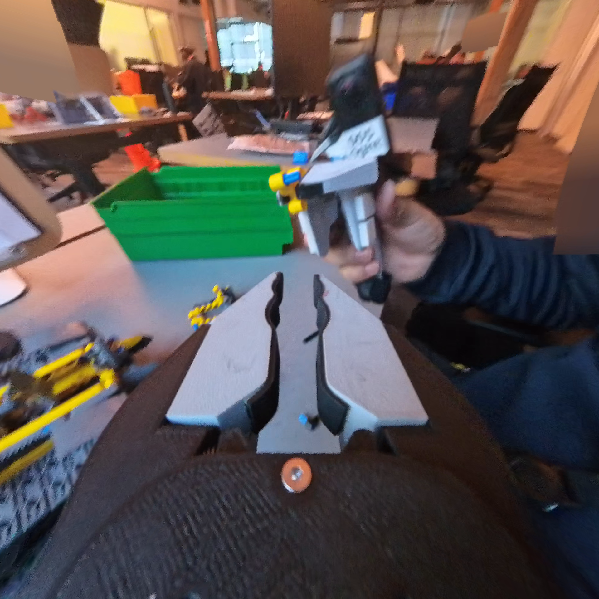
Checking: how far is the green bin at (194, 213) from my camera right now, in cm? 38.1
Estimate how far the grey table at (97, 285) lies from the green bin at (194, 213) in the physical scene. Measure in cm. 18.3
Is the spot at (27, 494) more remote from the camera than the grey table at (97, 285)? No
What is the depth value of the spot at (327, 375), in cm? 7.5
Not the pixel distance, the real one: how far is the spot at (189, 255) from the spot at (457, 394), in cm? 44.5
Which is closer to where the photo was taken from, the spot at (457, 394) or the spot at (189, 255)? spot at (457, 394)
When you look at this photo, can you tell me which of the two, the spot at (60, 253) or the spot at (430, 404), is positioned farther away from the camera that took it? spot at (60, 253)
